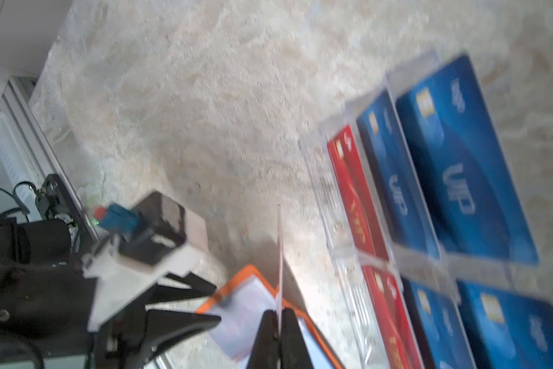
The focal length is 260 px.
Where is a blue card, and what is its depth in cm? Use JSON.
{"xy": [474, 204], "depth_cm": 12.1}
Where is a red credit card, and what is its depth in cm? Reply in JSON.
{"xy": [341, 146], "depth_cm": 22.0}
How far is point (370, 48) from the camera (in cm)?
22.6
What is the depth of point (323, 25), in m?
0.242
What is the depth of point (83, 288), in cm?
18.0
